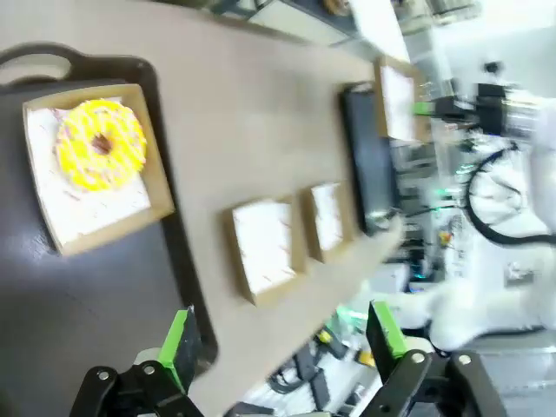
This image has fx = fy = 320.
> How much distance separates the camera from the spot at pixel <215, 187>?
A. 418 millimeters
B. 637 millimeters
A
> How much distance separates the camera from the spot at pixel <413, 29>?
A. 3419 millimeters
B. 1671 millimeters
A
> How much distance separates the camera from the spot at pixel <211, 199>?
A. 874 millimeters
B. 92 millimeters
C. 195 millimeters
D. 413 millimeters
D
